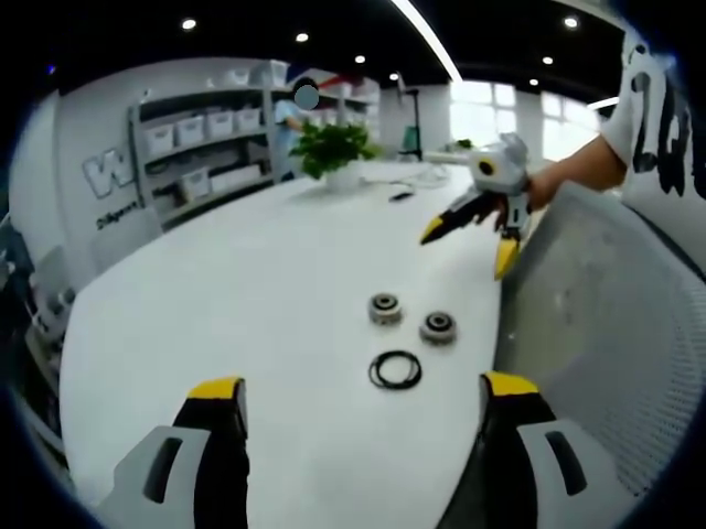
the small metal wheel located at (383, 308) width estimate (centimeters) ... 4
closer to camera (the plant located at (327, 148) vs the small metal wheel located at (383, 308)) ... small metal wheel
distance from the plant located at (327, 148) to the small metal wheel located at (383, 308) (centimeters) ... 74
